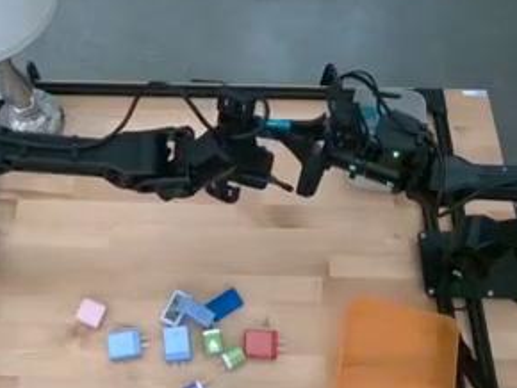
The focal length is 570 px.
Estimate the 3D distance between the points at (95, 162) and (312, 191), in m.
0.325
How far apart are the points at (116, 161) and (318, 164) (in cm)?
29.4
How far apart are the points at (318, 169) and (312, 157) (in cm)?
2.1
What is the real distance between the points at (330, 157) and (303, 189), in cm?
6.9
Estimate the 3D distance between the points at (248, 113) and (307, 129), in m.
0.145
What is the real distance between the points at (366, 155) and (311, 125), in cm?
9.9
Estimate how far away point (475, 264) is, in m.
0.917
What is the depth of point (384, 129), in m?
0.765
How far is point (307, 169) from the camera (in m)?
0.807
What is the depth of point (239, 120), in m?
0.795
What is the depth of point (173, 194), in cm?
77.0
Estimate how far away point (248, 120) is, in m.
0.794
